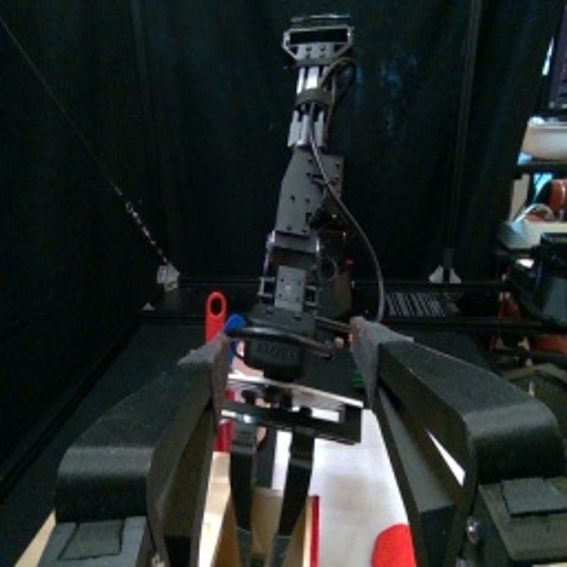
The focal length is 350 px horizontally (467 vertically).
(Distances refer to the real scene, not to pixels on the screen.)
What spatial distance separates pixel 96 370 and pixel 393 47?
2.492 feet

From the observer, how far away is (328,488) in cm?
41.4

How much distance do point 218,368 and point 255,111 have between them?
75.3 centimetres

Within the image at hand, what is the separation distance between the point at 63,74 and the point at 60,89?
0.022m

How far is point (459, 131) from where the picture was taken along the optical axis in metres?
0.733

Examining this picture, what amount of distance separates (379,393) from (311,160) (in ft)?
0.765

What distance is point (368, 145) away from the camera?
31.01 inches

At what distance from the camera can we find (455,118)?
748mm

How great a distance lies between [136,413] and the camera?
86 millimetres

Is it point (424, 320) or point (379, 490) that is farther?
point (424, 320)

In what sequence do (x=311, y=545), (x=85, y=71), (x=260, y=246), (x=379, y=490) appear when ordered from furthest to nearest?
(x=260, y=246)
(x=85, y=71)
(x=379, y=490)
(x=311, y=545)

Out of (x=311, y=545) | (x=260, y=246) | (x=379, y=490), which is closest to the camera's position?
(x=311, y=545)

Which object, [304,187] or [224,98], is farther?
[224,98]

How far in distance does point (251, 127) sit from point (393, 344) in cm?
76.8

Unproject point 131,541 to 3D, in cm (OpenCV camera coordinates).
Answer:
(-3.0, 3.8, 6.7)

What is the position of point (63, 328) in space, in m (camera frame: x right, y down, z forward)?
(-0.364, 0.055, 0.566)

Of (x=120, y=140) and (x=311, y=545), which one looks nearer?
(x=311, y=545)

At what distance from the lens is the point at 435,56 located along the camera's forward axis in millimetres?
733

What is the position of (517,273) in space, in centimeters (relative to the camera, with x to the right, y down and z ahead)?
(46.7, -1.7, 68.5)

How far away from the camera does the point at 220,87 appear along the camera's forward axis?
801 millimetres

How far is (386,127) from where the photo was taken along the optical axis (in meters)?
0.775

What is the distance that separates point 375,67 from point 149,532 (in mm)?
818

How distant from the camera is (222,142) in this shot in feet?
2.726
